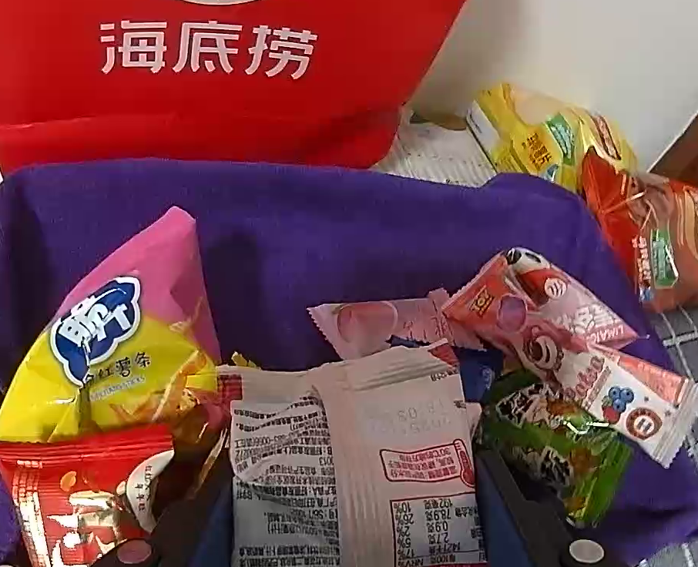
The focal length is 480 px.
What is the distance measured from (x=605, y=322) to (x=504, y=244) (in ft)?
0.264

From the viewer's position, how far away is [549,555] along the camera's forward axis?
0.066 metres

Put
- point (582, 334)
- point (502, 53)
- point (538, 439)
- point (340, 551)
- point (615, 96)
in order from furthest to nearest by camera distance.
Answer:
1. point (615, 96)
2. point (502, 53)
3. point (582, 334)
4. point (538, 439)
5. point (340, 551)

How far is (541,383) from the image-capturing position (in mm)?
182

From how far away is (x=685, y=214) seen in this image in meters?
0.292

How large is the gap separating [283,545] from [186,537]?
0.025 meters

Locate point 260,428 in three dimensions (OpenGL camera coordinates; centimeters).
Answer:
(-2.1, -3.4, -10.6)

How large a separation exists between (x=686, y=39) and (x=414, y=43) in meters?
0.384

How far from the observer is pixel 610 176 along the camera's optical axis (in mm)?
288

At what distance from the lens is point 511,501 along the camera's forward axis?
0.084 metres

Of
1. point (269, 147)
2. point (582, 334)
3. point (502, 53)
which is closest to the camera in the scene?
point (582, 334)

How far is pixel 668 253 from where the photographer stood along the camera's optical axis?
0.922 ft

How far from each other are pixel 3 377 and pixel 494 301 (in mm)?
205

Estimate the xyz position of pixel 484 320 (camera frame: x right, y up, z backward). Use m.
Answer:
(0.060, -0.016, -0.202)

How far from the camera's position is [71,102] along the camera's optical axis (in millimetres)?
183

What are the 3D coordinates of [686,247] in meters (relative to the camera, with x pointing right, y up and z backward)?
(0.254, 0.035, -0.292)

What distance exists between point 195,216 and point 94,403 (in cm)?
12.0

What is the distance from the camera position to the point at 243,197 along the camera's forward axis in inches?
8.67

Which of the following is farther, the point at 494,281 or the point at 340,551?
the point at 494,281

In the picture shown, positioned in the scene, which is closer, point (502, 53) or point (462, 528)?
point (462, 528)

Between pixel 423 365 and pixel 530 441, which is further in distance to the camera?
pixel 530 441

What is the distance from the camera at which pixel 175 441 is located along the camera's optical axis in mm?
120

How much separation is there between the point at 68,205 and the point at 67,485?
5.49 inches
